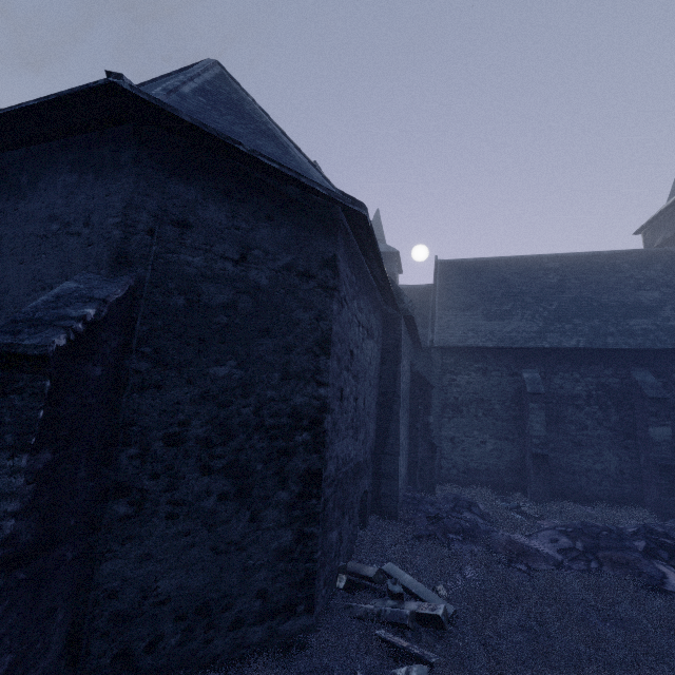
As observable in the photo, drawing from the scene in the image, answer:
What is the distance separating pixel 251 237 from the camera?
17.4ft

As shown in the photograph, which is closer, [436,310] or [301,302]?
[301,302]

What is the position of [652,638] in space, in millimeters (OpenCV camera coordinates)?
(5010, 4792, 5371)

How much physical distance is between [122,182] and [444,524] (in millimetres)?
10319

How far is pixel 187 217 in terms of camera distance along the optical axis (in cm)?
480

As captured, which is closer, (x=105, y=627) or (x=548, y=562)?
(x=105, y=627)

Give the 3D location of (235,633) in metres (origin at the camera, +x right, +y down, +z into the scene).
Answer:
(-1.34, 3.88, 4.43)

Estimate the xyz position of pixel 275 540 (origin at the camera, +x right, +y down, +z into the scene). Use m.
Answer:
(-0.89, 2.93, 4.88)

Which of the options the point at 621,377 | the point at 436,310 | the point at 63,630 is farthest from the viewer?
the point at 436,310

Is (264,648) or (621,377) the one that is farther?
(621,377)

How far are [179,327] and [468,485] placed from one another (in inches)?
610

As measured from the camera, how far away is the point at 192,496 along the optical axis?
4.37m

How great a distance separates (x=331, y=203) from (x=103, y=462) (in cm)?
525

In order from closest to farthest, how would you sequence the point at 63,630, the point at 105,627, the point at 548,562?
the point at 63,630 < the point at 105,627 < the point at 548,562

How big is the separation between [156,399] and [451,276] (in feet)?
63.7

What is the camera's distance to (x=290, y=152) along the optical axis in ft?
21.4

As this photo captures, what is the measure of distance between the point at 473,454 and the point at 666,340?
9586mm

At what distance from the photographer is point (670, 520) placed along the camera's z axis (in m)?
11.7

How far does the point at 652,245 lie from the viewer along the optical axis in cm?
1989

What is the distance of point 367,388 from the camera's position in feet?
29.7

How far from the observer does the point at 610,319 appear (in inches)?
640

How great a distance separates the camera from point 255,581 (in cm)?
465

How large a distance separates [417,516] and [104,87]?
40.2 feet
